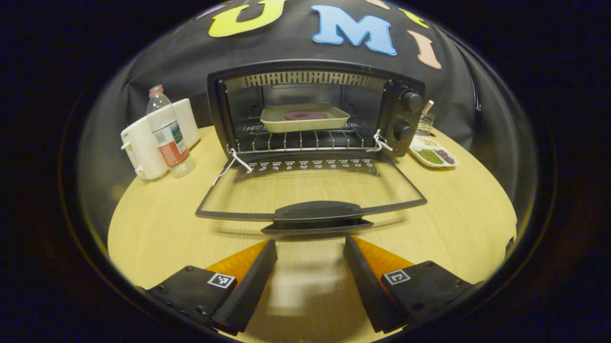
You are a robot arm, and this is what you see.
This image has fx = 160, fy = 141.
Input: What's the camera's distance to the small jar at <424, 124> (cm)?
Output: The small jar at <424, 124> sits 38.0 centimeters from the camera.
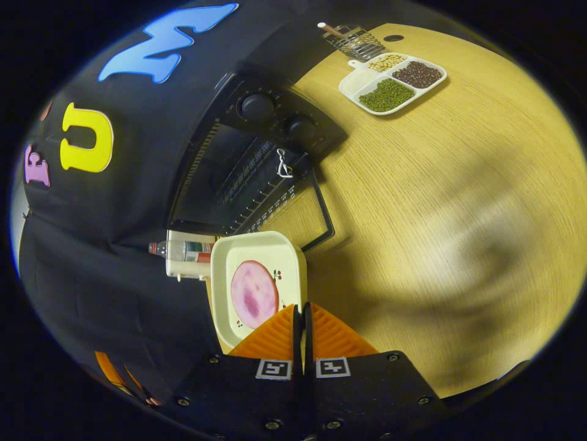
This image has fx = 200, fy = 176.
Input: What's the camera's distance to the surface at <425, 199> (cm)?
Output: The surface at <425, 199> sits 16.5 centimeters from the camera.
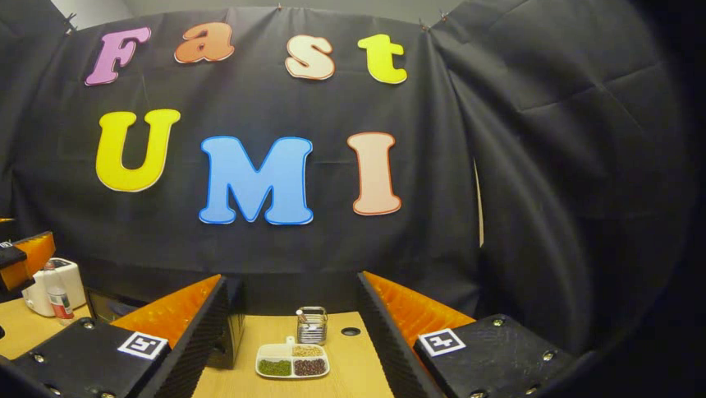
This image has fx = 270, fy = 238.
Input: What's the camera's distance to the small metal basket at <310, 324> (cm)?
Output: The small metal basket at <310, 324> sits 55.5 centimeters from the camera.
